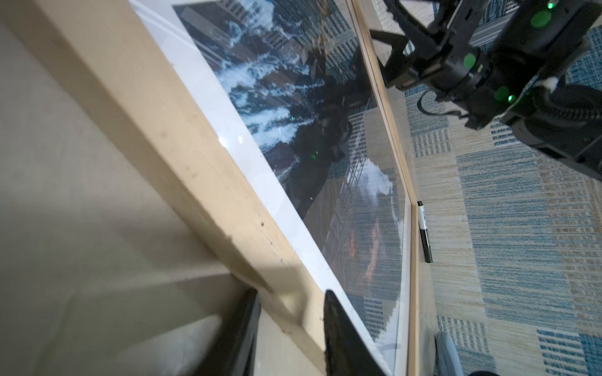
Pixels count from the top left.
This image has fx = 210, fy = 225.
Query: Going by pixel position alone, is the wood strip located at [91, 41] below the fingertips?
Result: no
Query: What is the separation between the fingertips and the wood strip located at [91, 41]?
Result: 105 millimeters
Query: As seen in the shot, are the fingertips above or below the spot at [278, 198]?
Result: below
